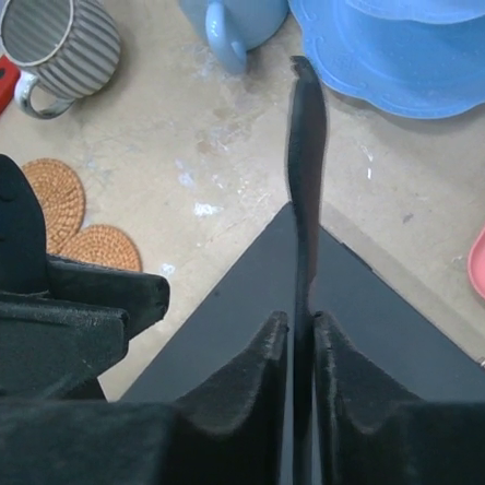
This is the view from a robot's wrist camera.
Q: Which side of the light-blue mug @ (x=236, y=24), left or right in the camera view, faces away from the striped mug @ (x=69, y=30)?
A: Right
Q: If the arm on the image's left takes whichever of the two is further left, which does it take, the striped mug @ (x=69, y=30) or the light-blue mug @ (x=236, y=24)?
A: The striped mug
